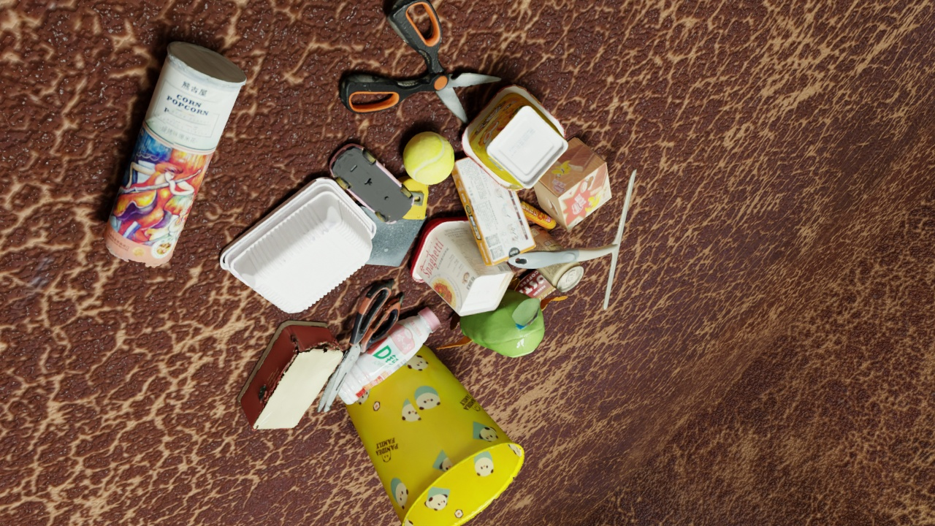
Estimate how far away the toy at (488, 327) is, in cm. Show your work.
Opposite edges: (438, 349), (545, 278)
Real size across the view: about 20.5 cm
Size in the image = sqrt((545 - 438)^2 + (349 - 278)^2) = 128 px
Focal length: about 670 px
Depth = focal length * real size / size in the image = 670 * 20.5 / 128 = 107.3 cm
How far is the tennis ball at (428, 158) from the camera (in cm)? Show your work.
Opposite edges: (428, 131), (428, 185)
Real size across the view: about 6.9 cm
Size in the image = 185 - 131 = 54 px
Depth = focal length * real size / size in the image = 670 * 6.9 / 54 = 85.6 cm
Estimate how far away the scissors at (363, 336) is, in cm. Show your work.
Opposite edges: (403, 294), (317, 408)
Real size across the view: about 21.9 cm
Size in the image = sqrt((403 - 317)^2 + (408 - 294)^2) = 143 px
Depth = focal length * real size / size in the image = 670 * 21.9 / 143 = 102.6 cm
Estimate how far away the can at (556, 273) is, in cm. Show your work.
Opposite edges: (530, 227), (582, 278)
Real size across the view: about 12.2 cm
Size in the image = sqrt((582 - 530)^2 + (278 - 227)^2) = 73 px
Depth = focal length * real size / size in the image = 670 * 12.2 / 73 = 112.0 cm
